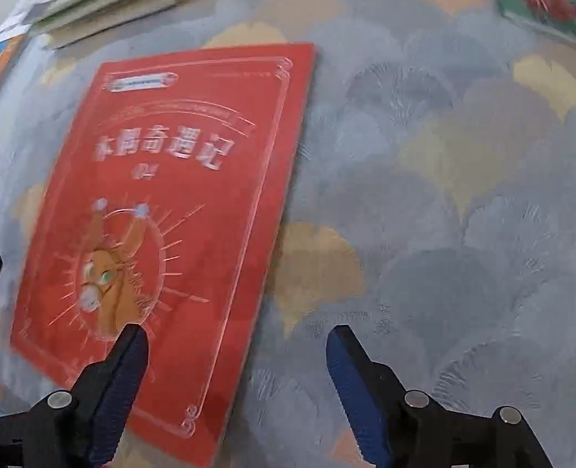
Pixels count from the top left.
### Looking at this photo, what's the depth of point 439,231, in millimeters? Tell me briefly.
The depth is 129 millimeters.

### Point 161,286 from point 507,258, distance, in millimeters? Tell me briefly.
It comes to 151 millimeters.

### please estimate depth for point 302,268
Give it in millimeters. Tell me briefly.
137 millimeters, roughly.

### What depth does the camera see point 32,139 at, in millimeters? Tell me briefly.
Its depth is about 206 millimeters.

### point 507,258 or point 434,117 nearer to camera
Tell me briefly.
point 507,258

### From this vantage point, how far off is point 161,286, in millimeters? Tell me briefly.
147 millimeters or so.

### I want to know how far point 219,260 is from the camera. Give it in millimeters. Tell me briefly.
Somewhere near 144 millimeters.

